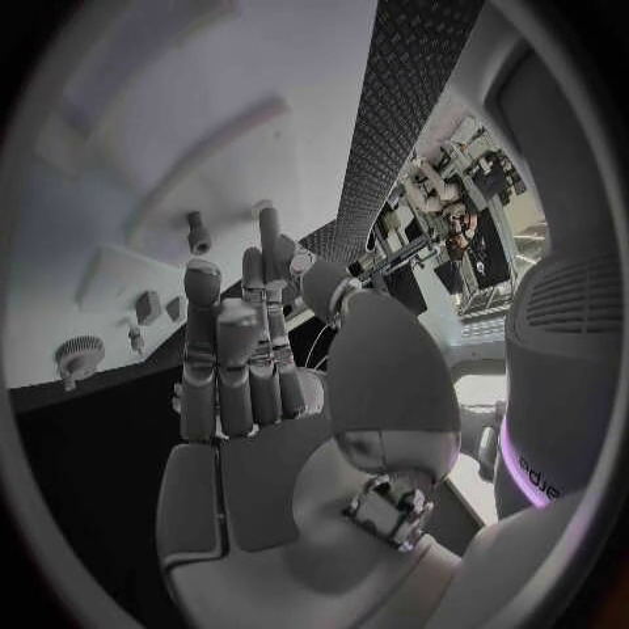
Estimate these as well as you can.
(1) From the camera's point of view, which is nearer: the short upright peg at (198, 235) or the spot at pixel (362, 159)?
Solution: the short upright peg at (198, 235)
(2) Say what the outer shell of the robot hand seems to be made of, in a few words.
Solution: Hard grey plastic
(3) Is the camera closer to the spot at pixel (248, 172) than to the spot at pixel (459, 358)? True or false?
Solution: true
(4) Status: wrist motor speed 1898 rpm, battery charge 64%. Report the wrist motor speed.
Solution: 1898 rpm
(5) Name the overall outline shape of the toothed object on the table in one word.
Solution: Round
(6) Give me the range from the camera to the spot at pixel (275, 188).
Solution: 11.3 cm
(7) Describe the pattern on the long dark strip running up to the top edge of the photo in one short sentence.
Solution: It is covered in a repeating pattern of short dashes set in alternating directions.
